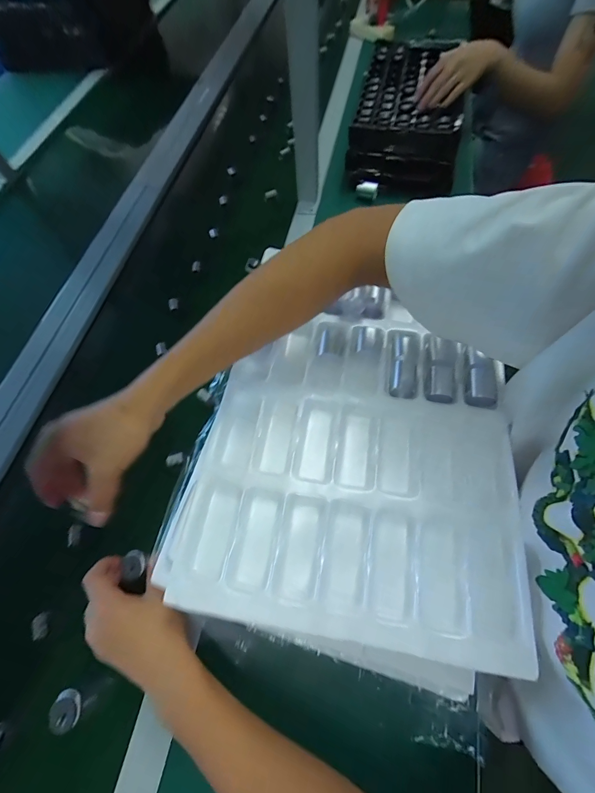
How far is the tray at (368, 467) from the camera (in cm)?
36.0
